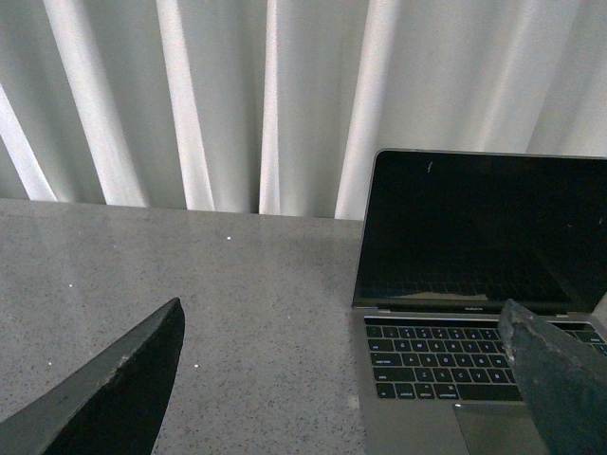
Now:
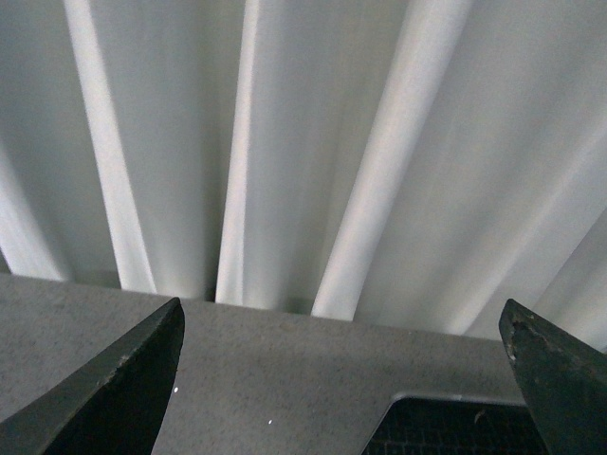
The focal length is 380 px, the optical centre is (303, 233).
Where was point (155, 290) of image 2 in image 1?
[213, 207]
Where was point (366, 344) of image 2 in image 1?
hidden
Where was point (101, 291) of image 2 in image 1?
[174, 210]
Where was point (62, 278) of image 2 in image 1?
[145, 202]
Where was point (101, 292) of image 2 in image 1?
[174, 211]
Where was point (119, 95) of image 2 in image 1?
[190, 42]
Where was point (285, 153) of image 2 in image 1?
[302, 76]
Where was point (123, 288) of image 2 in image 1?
[189, 206]
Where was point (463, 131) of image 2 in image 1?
[429, 50]
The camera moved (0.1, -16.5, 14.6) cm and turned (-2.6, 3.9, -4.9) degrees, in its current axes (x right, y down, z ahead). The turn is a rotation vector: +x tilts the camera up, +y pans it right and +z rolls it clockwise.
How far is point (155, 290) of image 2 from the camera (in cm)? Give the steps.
Same point in image 1: (213, 207)
Lens distortion: small
Without the rotation = (213, 207) rotated by (2.6, -3.9, 4.9) degrees = (188, 180)
Parallax in y = 180 - 290 = -110 px
Pixels from centre = 180 - 233 = -53 px
Depth = (focal length * move down - pixels from centre * move ahead) / parallax = (380 * (-16.5) - (-53) * 14.6) / (-110) = (-6270 - (-773.8)) / (-110) = -5496.2 / (-110) = 50.0 cm
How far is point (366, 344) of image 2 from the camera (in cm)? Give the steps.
Same point in image 1: hidden, so can't triangulate
Depth: about 48.8 cm
